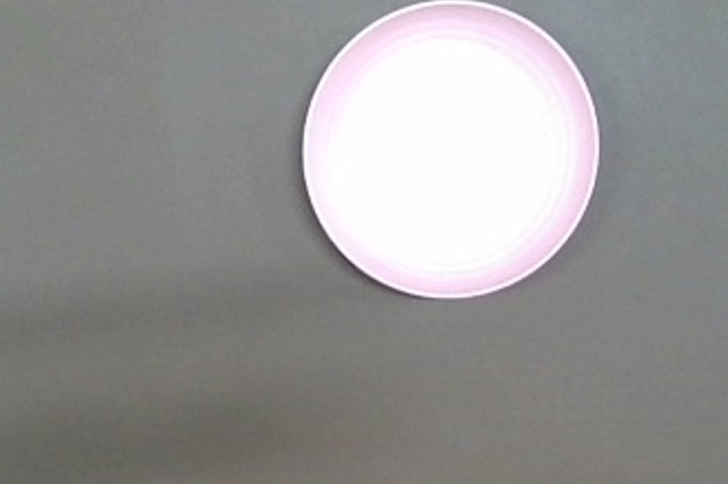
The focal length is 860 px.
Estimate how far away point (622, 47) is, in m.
0.58
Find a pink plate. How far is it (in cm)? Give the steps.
Pixel: (449, 132)
Opposite edges: (451, 1), (451, 296)
Span in pixels = 296 - 1 = 295 px
Real span ~ 19.6 cm
Depth = focal length * real span / span in pixels = 860 * 19.6 / 295 = 57.1 cm
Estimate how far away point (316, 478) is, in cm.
63.0
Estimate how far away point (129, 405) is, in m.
0.62
